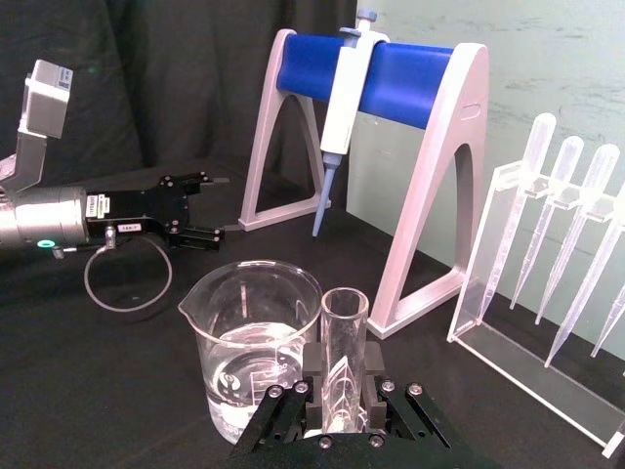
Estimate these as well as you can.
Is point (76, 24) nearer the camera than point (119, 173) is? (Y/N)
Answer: Y
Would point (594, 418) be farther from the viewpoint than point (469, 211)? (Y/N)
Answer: N
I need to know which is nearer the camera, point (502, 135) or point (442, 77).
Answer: Point (442, 77) is nearer.
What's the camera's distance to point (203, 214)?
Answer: Somewhere near 25.0 in.
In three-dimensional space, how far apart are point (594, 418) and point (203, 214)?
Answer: The distance is about 21.8 in.
